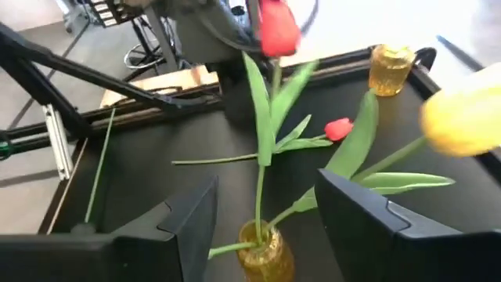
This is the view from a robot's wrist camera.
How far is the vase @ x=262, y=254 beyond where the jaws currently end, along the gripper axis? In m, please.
0.104 metres

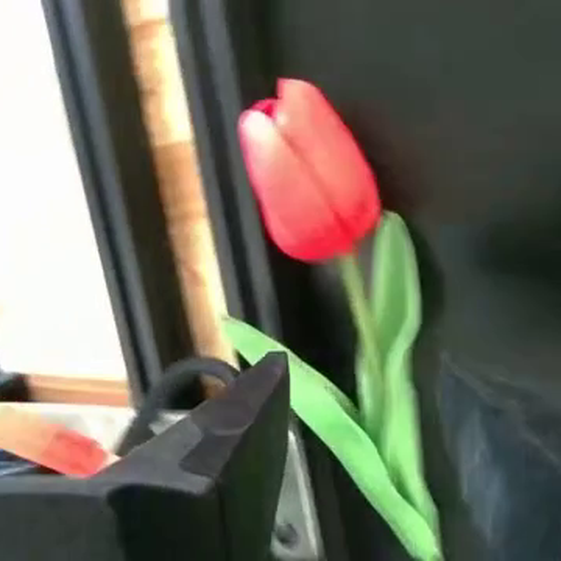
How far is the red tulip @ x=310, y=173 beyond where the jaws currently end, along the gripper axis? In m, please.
0.040 metres

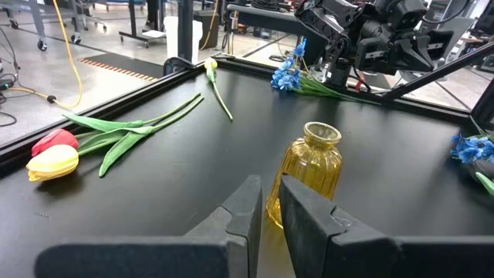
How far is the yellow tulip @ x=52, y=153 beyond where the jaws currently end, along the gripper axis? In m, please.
0.157 metres

